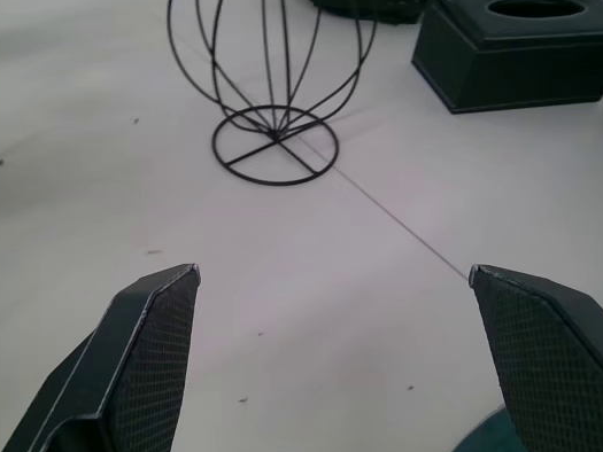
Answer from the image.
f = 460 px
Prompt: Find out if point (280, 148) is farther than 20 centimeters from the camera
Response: Yep

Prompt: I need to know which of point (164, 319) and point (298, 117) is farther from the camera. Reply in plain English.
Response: In this photo, of point (164, 319) and point (298, 117), the more distant one is point (298, 117).

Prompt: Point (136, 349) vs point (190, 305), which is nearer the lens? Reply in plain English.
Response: Out of point (136, 349) and point (190, 305), closest to the camera is point (136, 349).

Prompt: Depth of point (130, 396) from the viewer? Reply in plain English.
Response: The camera depth at point (130, 396) is 6 centimeters.

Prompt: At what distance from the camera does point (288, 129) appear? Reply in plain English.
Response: Point (288, 129) lies at roughly 45 centimeters from the camera.

